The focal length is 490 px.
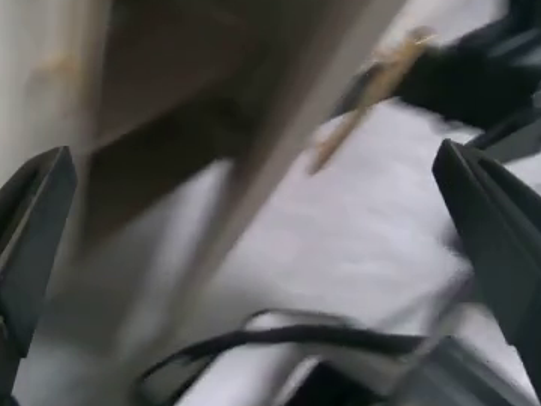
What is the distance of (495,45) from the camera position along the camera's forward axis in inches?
13.22

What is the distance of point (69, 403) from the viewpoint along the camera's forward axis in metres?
0.715

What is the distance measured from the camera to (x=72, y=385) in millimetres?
729

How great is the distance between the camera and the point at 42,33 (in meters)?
0.279

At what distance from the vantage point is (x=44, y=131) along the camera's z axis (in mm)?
362

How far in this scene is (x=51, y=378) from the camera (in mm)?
715

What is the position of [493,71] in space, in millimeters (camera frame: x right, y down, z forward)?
(147, -88, 334)

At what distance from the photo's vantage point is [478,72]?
1.110 feet

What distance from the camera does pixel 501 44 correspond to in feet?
1.101

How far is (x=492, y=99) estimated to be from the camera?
0.341 m
